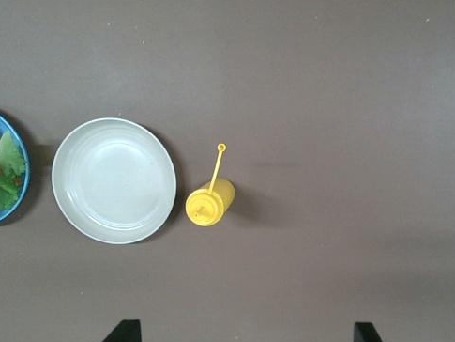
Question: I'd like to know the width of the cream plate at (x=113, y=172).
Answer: 7.7in

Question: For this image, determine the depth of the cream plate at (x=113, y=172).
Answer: 22.9in

